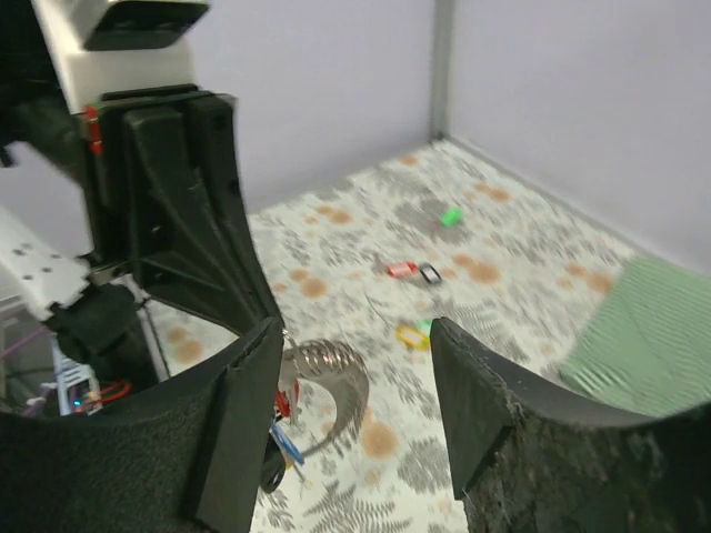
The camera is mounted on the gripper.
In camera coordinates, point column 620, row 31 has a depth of 24.1 inches.
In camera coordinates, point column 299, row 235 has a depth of 30.3 inches.
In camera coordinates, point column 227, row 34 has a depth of 27.2 inches.
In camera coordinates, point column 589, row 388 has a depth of 20.1 inches.
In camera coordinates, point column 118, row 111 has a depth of 7.0 inches.
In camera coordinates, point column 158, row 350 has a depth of 23.7 inches.
